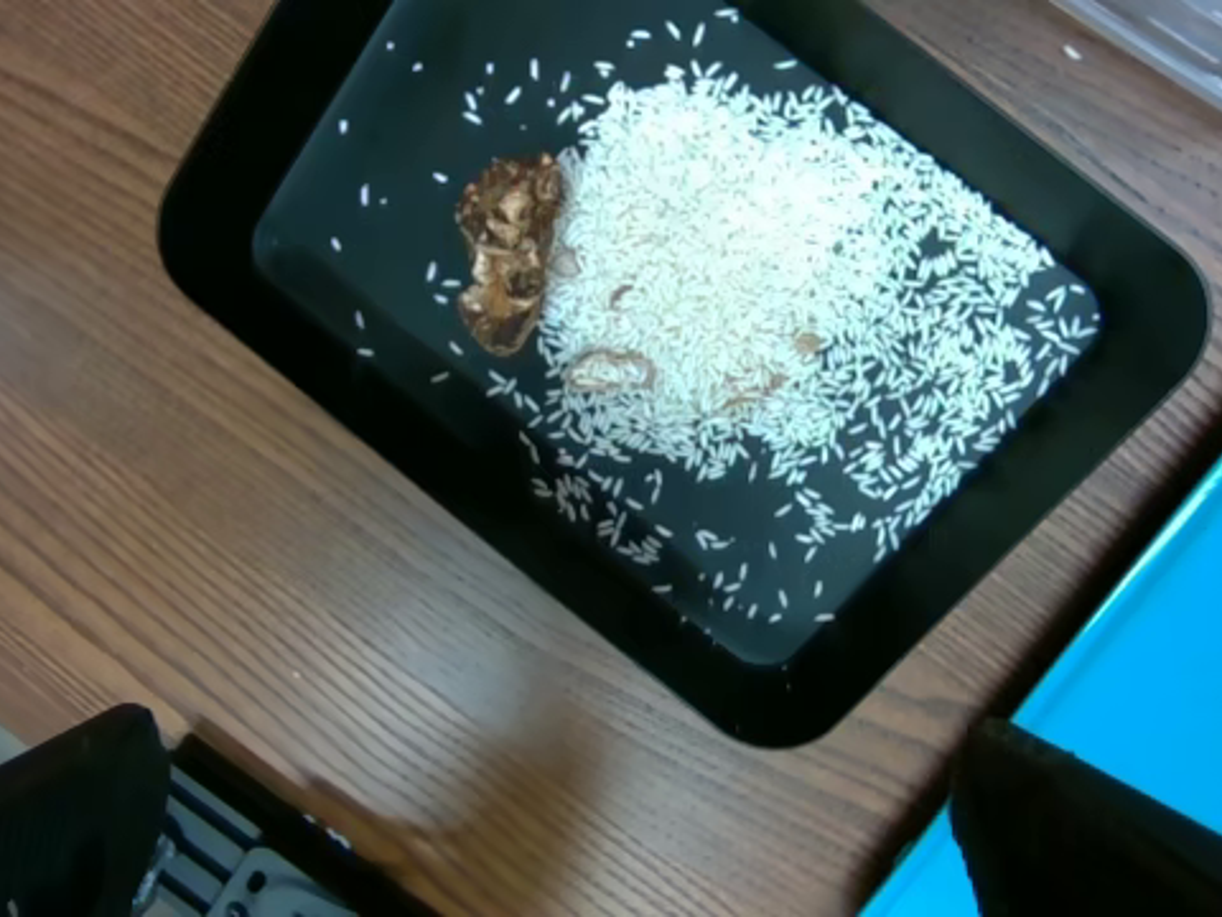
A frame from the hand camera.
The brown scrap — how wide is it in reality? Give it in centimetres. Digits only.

2.6

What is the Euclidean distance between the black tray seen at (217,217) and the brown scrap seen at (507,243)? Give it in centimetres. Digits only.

10.3

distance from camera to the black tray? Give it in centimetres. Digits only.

27.9

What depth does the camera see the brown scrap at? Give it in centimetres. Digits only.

25.7

